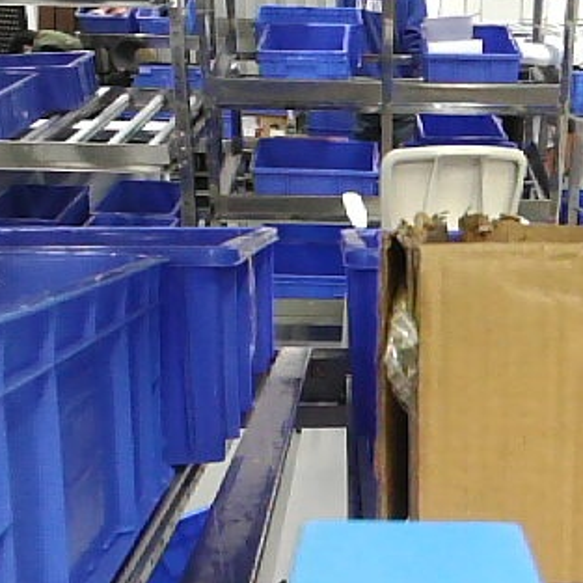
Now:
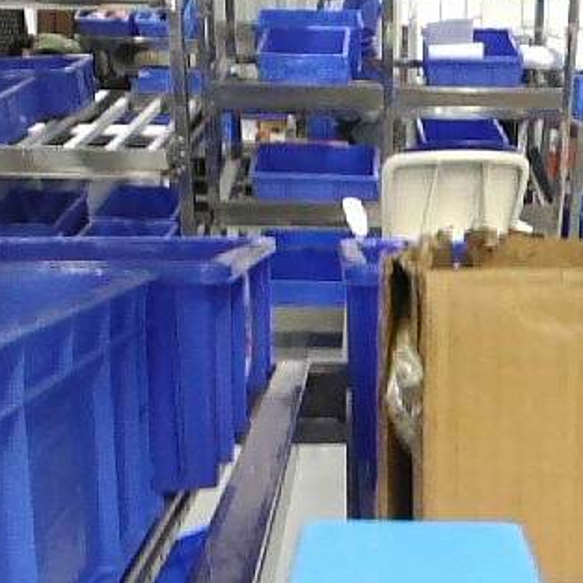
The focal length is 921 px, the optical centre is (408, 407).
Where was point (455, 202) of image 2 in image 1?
[453, 196]
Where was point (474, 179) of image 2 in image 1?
[471, 174]
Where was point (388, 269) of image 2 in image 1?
[386, 243]
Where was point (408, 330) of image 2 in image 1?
[405, 299]
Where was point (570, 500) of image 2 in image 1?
[551, 452]
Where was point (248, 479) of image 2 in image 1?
[254, 452]
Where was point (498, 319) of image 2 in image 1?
[485, 287]
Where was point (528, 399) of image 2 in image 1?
[512, 360]
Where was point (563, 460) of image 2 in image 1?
[544, 416]
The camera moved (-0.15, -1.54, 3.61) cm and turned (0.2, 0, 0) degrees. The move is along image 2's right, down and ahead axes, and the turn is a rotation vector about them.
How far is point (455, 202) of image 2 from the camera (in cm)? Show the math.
In image 1: (453, 196)
Lens distortion: small
Corrected for the turn = (453, 196) rotated by (-0.2, 0, 0) degrees = (453, 199)
Disparity in y = 199 − 202 = -3 px, too small to triangulate
Estimated depth ≈ 251.3 cm
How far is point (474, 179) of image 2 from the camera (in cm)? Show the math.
In image 1: (471, 174)
Lens distortion: small
Corrected for the turn = (471, 174) rotated by (-0.2, 0, 0) degrees = (471, 177)
Disparity in x = 471 − 474 = -3 px, too small to triangulate
Estimated depth ≈ 249.9 cm
